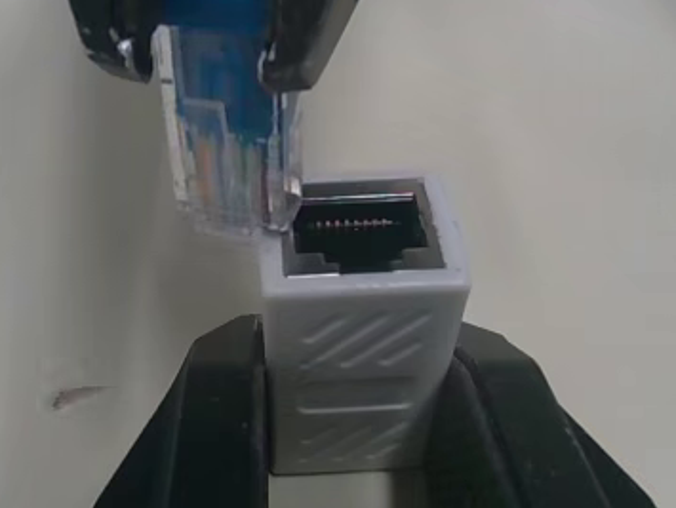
### Compared with the spot at (178, 132), is the spot at (73, 423) farther from the camera? Write 1 for yes and 0 for no.
1

### Could you work out the distance between the spot at (191, 44) and the spot at (73, 423)? Tell me briefly.
About 54 mm.

### How long would a straight line from the spot at (246, 126) to the spot at (88, 427) be? Tell me briefly.
About 49 mm, straight-line.

### What's the camera's distance to the spot at (191, 44)? Tell me briefly.
Depth: 66 mm.

### Which is closest to the camera between the spot at (88, 427) and the spot at (246, 126)? Tell me briefly.
Looks like the spot at (246, 126).

